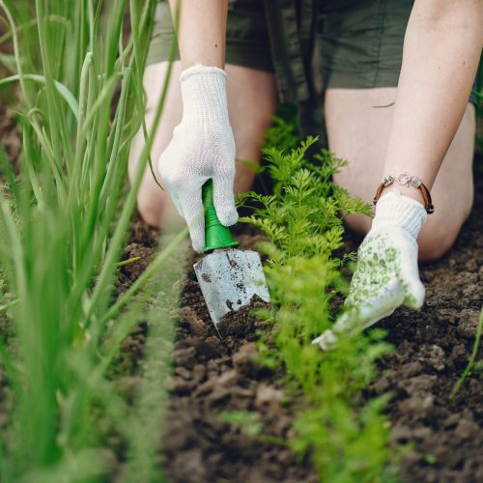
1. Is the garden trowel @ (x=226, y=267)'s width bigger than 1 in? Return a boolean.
true
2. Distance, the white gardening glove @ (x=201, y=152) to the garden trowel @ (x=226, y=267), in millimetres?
It comes to 146 mm.
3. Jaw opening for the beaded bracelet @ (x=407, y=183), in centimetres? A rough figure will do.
Somewhere near 6 cm.
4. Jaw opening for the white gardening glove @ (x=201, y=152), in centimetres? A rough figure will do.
Around 8 cm across.
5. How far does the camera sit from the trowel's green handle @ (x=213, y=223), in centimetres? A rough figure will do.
That's 102 cm.
